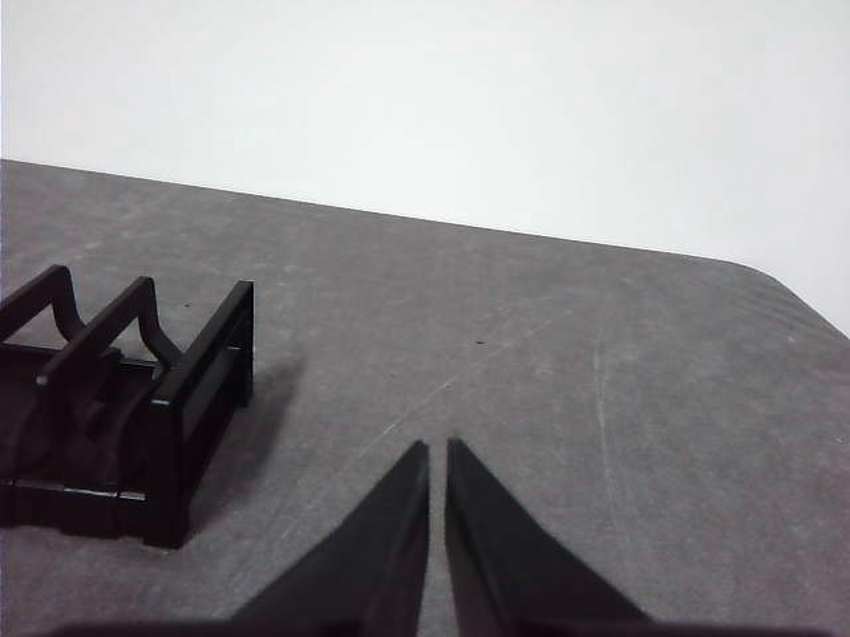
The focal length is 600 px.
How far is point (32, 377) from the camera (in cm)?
33.9
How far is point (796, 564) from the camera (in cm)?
31.1
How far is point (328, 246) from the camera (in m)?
0.606
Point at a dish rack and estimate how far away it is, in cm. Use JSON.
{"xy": [173, 412], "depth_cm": 23.5}
